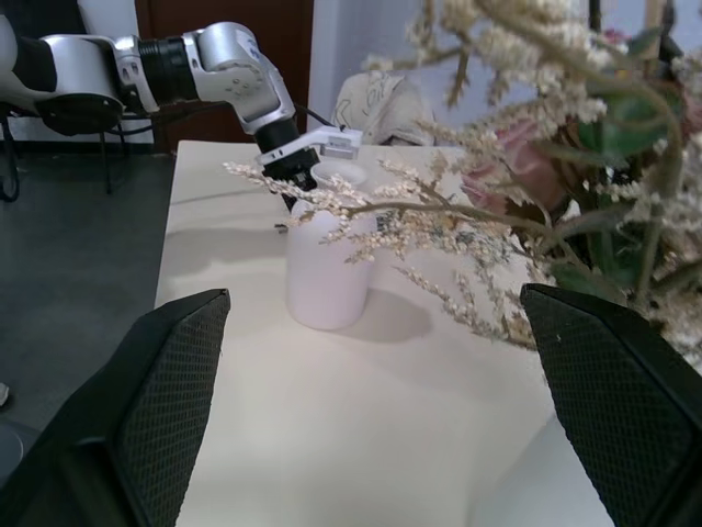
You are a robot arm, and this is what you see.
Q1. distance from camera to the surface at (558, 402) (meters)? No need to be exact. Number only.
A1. 0.09

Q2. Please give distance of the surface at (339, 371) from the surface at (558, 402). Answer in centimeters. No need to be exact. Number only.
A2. 28

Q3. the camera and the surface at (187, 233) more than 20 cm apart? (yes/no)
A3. yes

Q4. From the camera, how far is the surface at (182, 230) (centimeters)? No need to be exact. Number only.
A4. 49

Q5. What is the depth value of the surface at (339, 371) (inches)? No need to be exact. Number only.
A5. 14

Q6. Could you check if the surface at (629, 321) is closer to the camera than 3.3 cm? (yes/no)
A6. no

